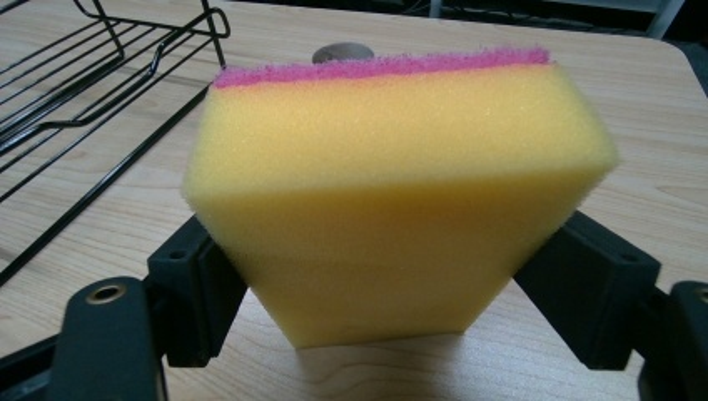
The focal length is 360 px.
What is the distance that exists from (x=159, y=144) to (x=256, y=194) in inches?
8.41

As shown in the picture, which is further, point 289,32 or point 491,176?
point 289,32

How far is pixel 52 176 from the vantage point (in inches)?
8.51

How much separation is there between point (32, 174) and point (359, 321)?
219 mm

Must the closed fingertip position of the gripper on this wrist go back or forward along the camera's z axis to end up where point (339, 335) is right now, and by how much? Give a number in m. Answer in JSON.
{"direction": "forward", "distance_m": 0.020}

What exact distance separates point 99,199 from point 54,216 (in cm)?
2.3

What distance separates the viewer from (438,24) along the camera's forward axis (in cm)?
32.2

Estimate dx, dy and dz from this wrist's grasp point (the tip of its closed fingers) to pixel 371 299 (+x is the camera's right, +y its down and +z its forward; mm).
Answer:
(-4, 18, -24)

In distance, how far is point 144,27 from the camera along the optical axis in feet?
1.115

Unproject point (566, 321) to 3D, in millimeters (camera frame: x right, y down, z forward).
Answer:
(45, 25, 75)

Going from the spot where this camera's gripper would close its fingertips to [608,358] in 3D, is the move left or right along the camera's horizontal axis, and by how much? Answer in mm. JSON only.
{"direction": "right", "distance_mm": 41}

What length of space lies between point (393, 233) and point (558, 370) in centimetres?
11.8

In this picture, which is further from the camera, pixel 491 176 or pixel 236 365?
pixel 236 365

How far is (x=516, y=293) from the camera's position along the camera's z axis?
0.511ft

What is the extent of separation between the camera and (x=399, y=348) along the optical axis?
143 millimetres

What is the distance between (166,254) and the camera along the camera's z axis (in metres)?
0.067

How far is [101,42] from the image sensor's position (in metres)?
0.325

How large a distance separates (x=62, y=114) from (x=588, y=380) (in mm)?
345

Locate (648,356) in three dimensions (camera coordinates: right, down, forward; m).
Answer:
(0.052, 0.028, 0.064)

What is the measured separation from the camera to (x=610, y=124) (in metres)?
0.225

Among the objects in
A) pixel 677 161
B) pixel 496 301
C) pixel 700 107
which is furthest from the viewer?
pixel 700 107

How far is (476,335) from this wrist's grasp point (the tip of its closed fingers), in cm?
7.1

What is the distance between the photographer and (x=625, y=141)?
215mm

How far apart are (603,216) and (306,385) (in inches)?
6.36

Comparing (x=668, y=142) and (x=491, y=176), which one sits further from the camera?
(x=668, y=142)

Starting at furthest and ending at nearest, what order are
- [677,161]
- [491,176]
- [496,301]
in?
[677,161]
[496,301]
[491,176]

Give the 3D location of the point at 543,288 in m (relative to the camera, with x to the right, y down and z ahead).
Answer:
(0.043, 0.020, 0.081)
